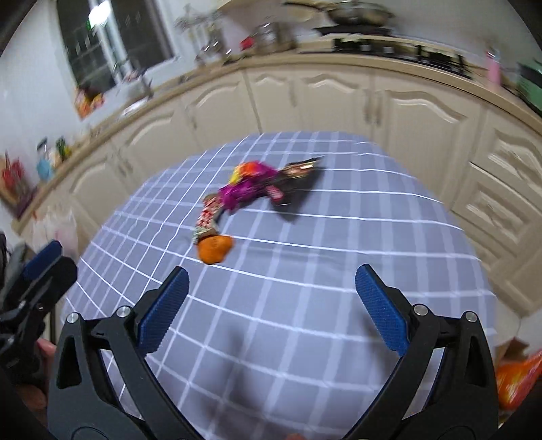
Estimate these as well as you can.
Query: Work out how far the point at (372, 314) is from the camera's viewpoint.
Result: around 3.4 inches
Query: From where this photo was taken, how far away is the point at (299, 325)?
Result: around 5.5 inches
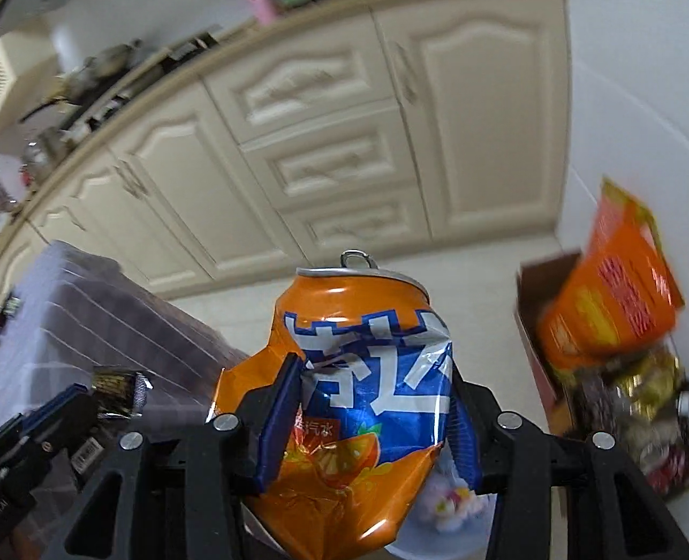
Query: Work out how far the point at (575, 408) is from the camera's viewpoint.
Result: around 16.1 inches
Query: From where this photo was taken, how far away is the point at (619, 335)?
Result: around 17.3 inches
